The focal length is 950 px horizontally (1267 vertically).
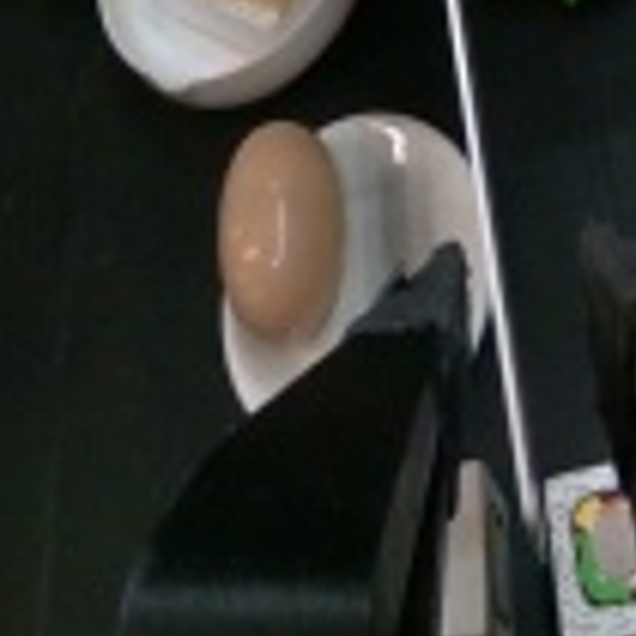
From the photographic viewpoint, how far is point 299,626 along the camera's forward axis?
0.075 metres

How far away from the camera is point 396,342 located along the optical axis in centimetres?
10.9

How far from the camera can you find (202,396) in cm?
36.1

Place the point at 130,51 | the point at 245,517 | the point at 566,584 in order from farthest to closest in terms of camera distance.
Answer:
the point at 130,51, the point at 566,584, the point at 245,517

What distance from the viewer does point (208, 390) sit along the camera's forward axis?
362 mm

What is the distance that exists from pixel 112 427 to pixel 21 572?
0.154ft

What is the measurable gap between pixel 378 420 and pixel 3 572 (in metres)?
0.302

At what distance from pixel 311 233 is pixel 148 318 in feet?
0.271

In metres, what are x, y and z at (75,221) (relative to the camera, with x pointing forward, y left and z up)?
(0.416, 0.099, 0.031)

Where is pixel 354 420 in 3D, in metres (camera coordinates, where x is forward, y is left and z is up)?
(0.096, -0.004, -0.007)

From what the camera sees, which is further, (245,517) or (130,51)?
(130,51)

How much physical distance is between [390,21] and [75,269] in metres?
0.148

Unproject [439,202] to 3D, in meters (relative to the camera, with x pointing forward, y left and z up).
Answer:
(0.344, -0.044, 0.031)

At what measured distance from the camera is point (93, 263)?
1.325 ft

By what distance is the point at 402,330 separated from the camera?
0.365 ft

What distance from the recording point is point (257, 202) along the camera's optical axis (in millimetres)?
334

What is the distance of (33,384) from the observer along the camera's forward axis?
15.47 inches

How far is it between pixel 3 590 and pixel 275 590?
31.2 cm

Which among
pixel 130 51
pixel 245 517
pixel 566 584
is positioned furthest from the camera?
pixel 130 51

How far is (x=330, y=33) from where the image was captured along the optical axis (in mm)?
377
